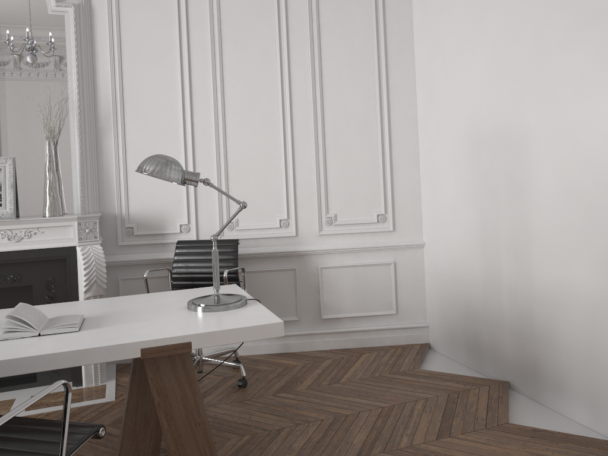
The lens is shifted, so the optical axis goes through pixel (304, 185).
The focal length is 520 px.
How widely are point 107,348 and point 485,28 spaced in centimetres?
283

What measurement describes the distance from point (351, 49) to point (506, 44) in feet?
4.18

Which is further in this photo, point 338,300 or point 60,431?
point 338,300

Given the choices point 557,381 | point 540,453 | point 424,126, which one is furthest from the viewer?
point 424,126

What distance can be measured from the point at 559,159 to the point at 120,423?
2.80 metres

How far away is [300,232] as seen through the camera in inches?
160

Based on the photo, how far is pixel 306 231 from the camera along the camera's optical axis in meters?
4.06

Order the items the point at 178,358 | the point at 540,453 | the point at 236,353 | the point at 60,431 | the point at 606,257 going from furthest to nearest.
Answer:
the point at 236,353
the point at 606,257
the point at 540,453
the point at 178,358
the point at 60,431

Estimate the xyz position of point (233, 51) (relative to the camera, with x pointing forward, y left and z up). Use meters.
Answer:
(4.02, 0.54, 1.03)

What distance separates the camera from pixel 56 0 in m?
3.81

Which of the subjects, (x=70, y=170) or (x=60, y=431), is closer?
(x=60, y=431)

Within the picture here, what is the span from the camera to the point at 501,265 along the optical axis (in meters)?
3.28

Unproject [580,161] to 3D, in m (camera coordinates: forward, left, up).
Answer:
(2.68, -1.41, 0.12)

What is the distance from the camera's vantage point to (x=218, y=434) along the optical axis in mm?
2733

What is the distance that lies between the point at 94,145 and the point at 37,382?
5.53ft

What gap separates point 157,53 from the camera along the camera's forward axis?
13.1ft

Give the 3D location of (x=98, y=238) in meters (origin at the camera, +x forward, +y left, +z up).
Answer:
(3.58, 1.40, -0.36)

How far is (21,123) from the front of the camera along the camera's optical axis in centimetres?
375

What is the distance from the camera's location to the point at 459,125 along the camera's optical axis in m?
3.61

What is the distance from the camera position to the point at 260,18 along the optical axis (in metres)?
4.04

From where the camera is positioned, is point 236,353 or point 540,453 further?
point 236,353

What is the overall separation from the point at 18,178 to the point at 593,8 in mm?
3737

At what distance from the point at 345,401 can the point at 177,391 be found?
4.56 ft
